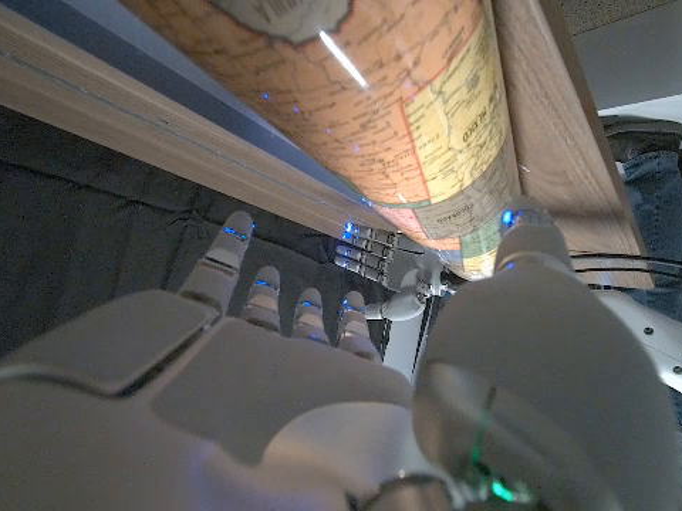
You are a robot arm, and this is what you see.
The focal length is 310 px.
(1) Figure out the depth difference between pixel <267, 175> and the closer pixel <162, 125>
A. 63 mm
B. 91 mm
Solution: B
(2) Please report the distance between the lens and pixel <390, 263>.
A. 498 mm
B. 246 mm
C. 60 mm
D. 121 mm
Solution: A
(3) Depth reading at pixel <607, 154>?
A. 262 mm
B. 375 mm
Solution: A
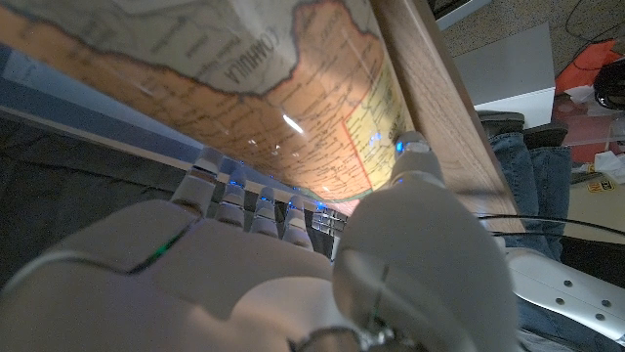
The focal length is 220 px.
(4) Please report the distance between the lens and pixel <479, 74>.
A. 376 mm
B. 217 mm
C. 650 mm
D. 1124 mm
Solution: D
(5) Depth reading at pixel <526, 205>?
A. 1012 mm
B. 482 mm
C. 2126 mm
Solution: A
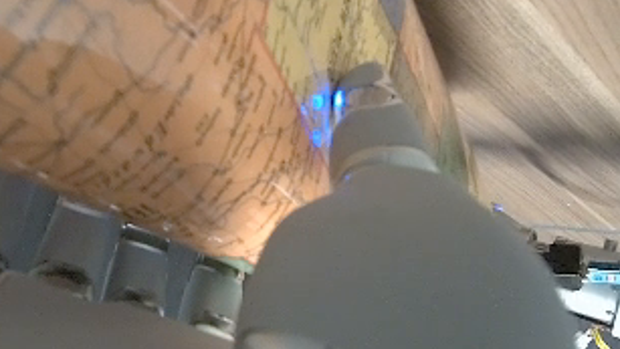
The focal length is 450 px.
(6) Please report the distance between the lens and pixel <552, 75>.
A. 380 mm
B. 111 mm
C. 205 mm
Solution: A
(7) Depth reading at pixel <520, 148>?
A. 510 mm
B. 761 mm
C. 229 mm
D. 342 mm
Solution: A
